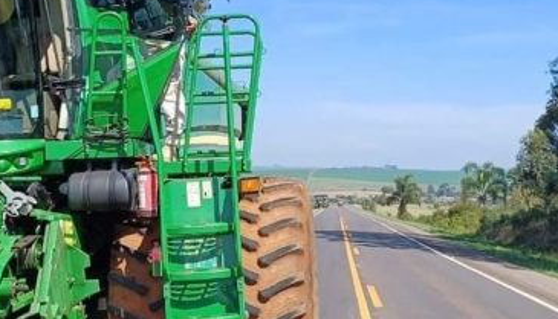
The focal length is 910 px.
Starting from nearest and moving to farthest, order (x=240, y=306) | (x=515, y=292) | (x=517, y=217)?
(x=240, y=306) < (x=515, y=292) < (x=517, y=217)

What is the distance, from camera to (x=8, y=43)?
5.72 meters

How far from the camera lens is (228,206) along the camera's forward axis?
5901 millimetres

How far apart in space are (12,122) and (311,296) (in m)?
2.33

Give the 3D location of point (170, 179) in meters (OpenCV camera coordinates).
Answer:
(-0.71, 0.13, 5.97)

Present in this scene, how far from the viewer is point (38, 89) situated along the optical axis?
5801mm

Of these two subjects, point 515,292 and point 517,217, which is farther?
point 517,217

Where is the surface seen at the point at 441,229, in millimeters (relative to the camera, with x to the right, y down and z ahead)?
(11833, 5142, 68770)

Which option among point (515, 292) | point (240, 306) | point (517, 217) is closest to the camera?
point (240, 306)

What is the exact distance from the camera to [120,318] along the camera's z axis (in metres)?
5.93

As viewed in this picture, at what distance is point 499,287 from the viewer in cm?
1968

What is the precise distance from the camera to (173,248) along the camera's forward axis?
18.9 ft

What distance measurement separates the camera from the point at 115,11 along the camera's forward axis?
6.54m

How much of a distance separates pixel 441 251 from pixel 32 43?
2891cm

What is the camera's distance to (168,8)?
7795 millimetres

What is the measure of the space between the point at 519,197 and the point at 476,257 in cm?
5199

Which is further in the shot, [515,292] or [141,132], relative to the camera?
[515,292]

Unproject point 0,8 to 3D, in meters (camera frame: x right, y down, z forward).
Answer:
(-1.77, -0.96, 5.66)

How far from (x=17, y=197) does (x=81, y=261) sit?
0.67 meters

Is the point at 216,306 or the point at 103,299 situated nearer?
the point at 216,306

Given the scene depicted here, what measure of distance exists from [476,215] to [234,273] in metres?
69.4

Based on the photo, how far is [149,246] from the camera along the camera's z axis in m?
5.98

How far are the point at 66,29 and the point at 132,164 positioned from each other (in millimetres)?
1024
